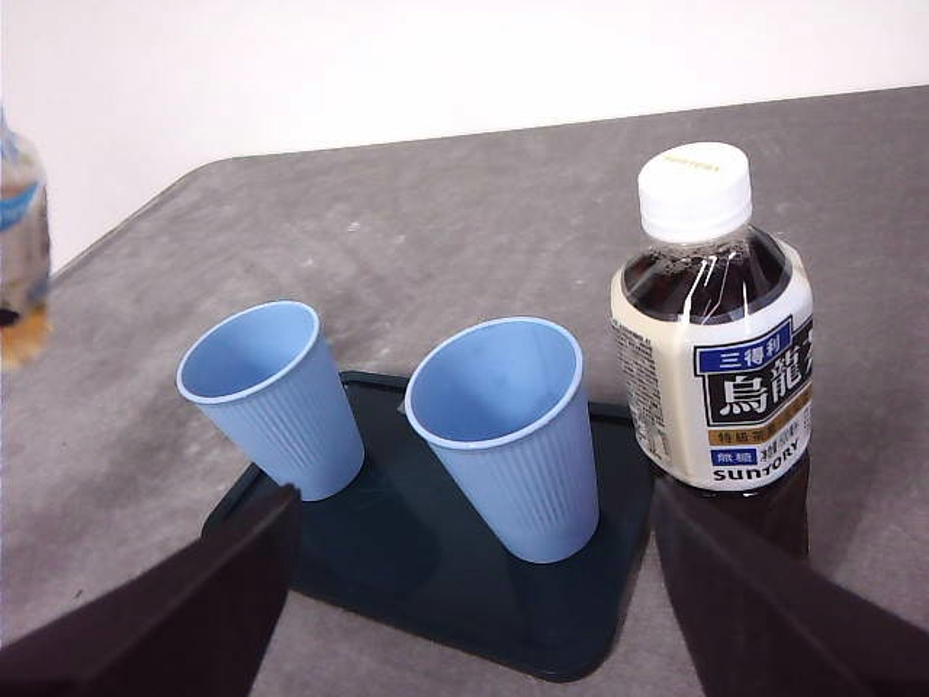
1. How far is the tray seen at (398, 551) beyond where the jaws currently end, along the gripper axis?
Around 19.4 centimeters.
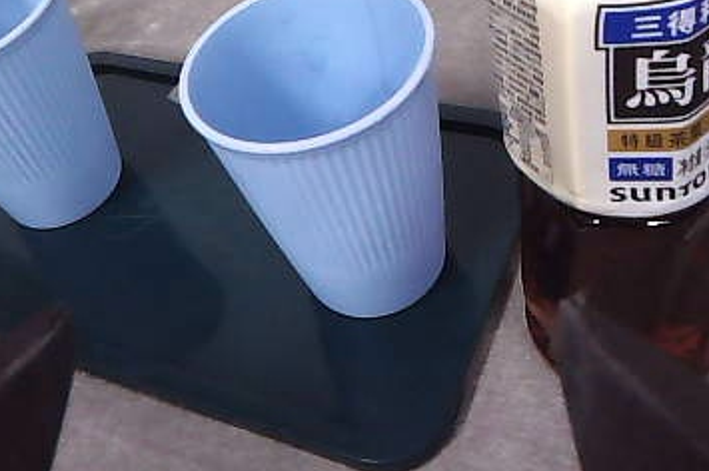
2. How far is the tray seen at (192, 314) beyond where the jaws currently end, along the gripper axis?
Around 19.5 centimeters.
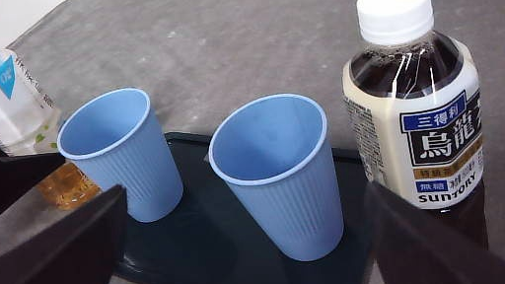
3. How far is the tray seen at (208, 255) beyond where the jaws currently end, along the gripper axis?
Around 18.6 centimeters.
